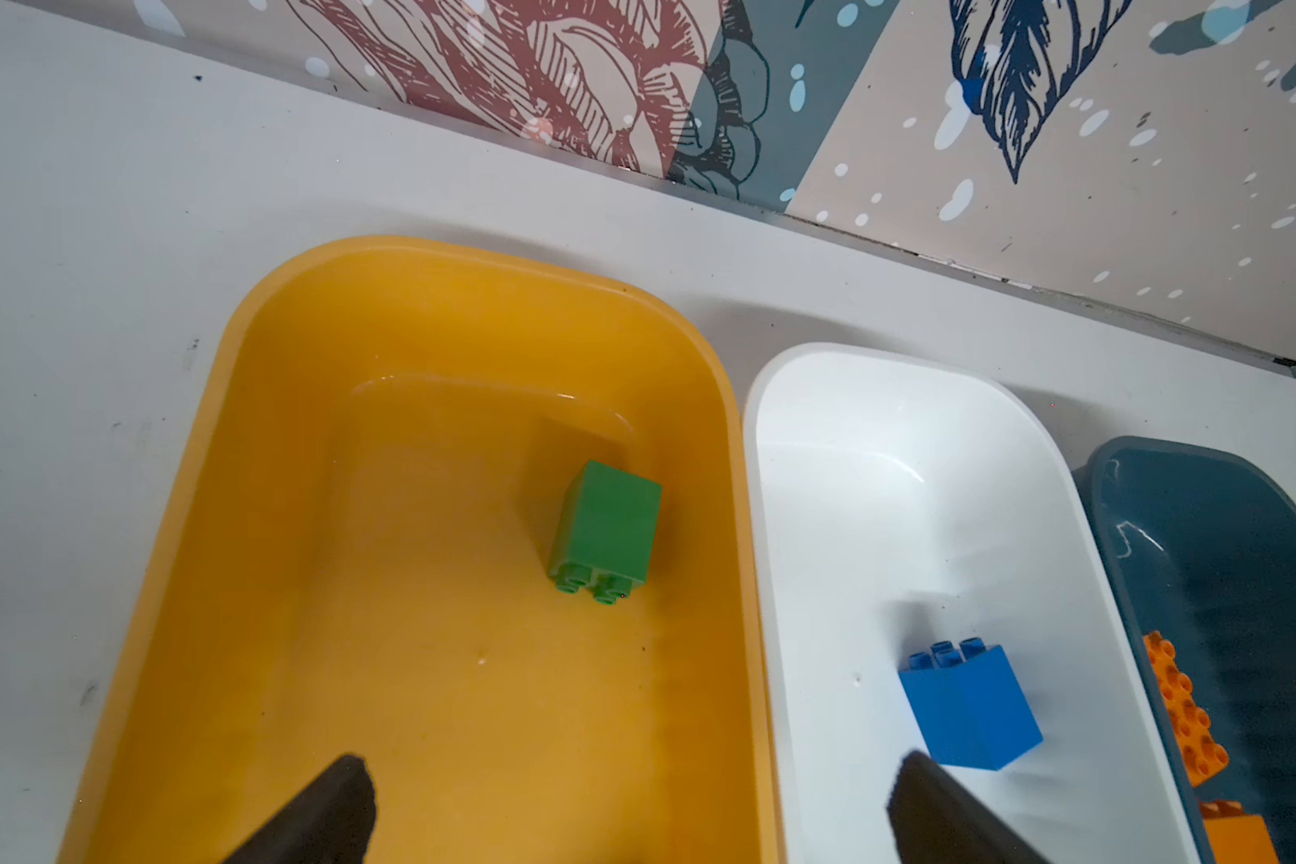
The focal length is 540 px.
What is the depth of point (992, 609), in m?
0.260
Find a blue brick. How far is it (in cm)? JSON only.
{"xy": [976, 718], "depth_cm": 22.0}
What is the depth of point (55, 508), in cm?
18.2
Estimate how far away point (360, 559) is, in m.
0.201
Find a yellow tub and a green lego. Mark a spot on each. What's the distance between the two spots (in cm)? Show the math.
Yellow tub: pixel (351, 612), depth ≈ 19.4 cm
Green lego: pixel (602, 552), depth ≈ 19.7 cm
Difference across the image ≈ 9.2 cm
Depth difference = 19.7 − 19.4 = 0.3 cm
Total distance = √(difference across the image² + depth difference²) = √(9.2² + 0.3²) = 9.2 cm
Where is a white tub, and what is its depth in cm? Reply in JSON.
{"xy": [922, 535], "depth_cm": 28.4}
